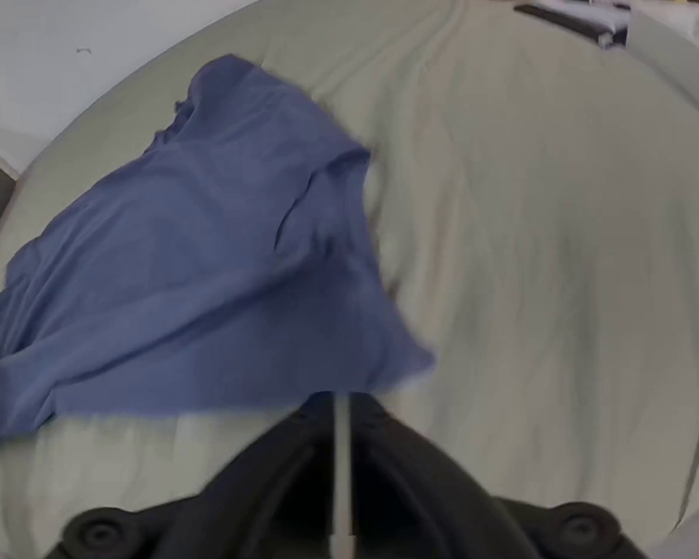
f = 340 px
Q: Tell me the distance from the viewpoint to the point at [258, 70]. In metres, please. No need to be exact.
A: About 0.39 metres
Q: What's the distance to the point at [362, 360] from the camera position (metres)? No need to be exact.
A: About 0.19 metres
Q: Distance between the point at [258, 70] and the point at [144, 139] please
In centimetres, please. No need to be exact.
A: About 22 centimetres
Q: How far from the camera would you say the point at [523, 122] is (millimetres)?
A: About 238 millimetres
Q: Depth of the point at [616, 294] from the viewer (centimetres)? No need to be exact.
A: About 16 centimetres
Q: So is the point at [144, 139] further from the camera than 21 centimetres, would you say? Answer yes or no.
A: Yes
